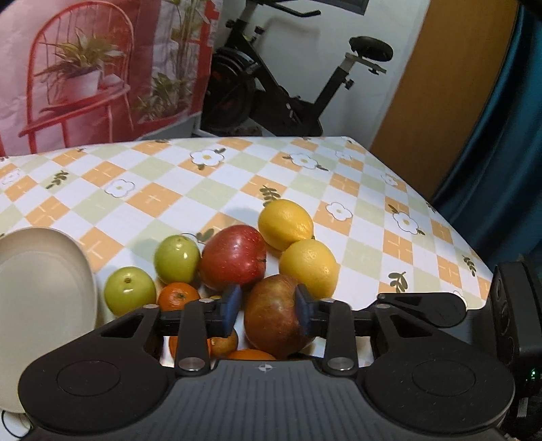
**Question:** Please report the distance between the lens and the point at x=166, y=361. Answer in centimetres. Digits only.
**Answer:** 14.2

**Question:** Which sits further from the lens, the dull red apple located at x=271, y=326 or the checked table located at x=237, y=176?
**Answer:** checked table

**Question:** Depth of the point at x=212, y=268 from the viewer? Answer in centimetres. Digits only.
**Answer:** 18.2

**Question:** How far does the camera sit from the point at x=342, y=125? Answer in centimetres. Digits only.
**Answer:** 128.1

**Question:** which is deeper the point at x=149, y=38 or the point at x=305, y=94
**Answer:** point at x=305, y=94

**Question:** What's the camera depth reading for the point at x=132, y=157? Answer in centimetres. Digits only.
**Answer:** 32.4

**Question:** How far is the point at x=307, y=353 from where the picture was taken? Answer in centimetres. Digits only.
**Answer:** 17.8

